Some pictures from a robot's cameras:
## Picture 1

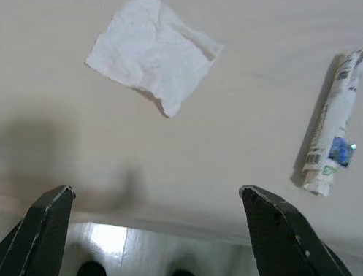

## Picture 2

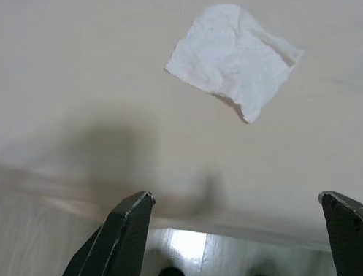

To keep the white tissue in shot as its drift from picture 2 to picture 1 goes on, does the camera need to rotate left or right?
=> left
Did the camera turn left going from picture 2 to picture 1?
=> no
